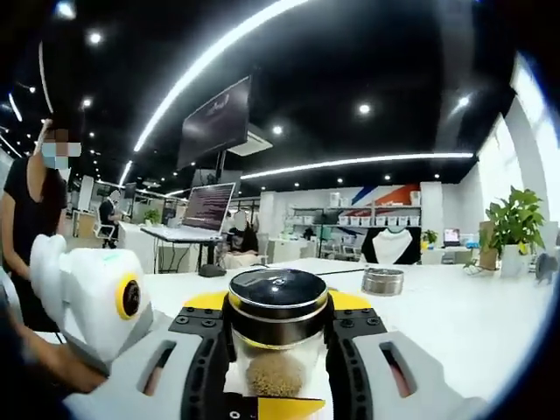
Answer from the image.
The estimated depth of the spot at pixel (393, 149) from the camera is 3.41m.
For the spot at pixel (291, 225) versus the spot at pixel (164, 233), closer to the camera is the spot at pixel (164, 233).
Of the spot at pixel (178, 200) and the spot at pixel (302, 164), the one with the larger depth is the spot at pixel (178, 200).
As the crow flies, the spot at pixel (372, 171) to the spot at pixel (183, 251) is 4.97m.
